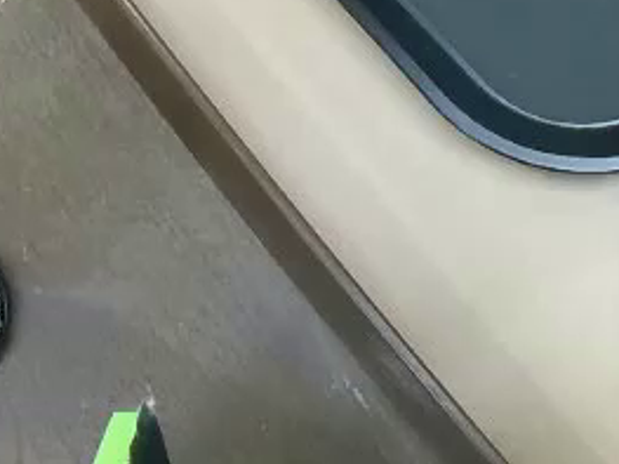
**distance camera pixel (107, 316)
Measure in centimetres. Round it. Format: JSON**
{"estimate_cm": 26}

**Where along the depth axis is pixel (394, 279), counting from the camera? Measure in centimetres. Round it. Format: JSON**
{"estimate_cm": 24}

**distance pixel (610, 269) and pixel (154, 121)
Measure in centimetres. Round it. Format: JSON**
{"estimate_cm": 14}

